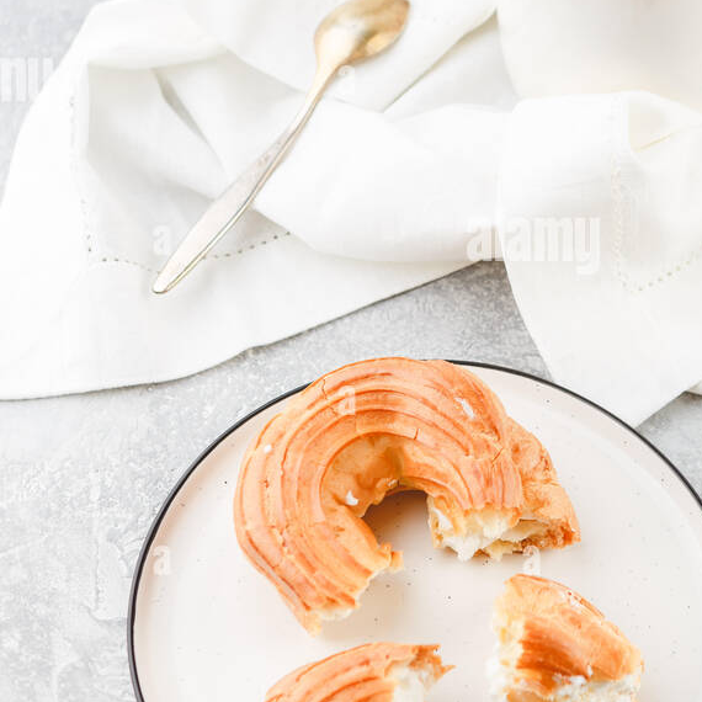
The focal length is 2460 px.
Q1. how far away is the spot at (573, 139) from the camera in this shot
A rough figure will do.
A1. Close to 0.86 m.

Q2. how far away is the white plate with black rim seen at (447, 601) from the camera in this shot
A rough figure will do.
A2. Close to 0.80 m.

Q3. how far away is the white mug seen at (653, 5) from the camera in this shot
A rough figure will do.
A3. Close to 0.84 m.

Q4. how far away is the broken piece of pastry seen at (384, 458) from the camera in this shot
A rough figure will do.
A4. Close to 0.81 m.

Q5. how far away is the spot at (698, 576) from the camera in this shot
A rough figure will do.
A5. Close to 0.81 m.

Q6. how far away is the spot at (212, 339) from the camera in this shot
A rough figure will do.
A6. Close to 0.86 m.

